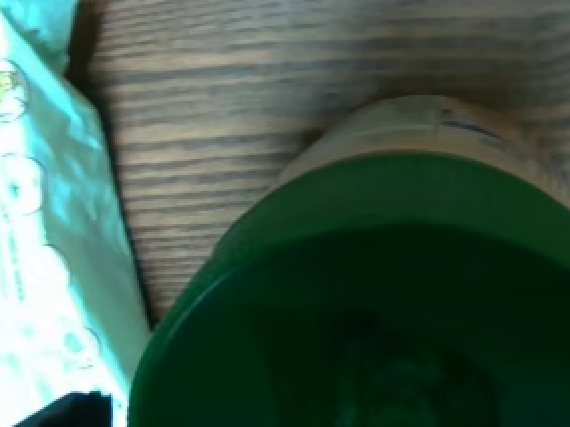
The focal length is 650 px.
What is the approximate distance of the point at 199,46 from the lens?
0.15 m

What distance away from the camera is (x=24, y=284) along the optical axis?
0.487ft

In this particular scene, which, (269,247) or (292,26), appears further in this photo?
(292,26)

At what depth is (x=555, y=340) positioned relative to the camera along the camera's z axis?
0.203ft

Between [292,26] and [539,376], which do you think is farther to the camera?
[292,26]

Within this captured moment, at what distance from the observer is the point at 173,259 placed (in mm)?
167

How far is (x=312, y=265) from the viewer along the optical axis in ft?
0.21

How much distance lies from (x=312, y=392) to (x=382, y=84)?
0.09 m

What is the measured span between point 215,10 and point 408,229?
10.0cm

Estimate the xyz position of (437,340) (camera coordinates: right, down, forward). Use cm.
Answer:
(1.6, 1.3, 6.5)

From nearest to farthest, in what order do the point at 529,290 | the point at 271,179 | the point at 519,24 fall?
1. the point at 529,290
2. the point at 519,24
3. the point at 271,179

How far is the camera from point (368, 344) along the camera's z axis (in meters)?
0.07

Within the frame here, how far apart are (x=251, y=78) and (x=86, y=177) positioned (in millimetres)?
42

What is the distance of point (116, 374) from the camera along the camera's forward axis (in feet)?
0.50

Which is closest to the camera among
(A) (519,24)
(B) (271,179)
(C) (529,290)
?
(C) (529,290)

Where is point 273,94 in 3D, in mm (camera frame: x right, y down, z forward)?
(-2, -27, 148)

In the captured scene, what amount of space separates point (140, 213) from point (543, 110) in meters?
0.10

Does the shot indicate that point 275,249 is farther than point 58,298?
No

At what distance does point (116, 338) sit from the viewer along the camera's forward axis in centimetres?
15.3

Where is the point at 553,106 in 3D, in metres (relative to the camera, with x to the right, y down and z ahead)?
(0.059, -0.024, 0.134)

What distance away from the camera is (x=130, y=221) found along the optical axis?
166 millimetres
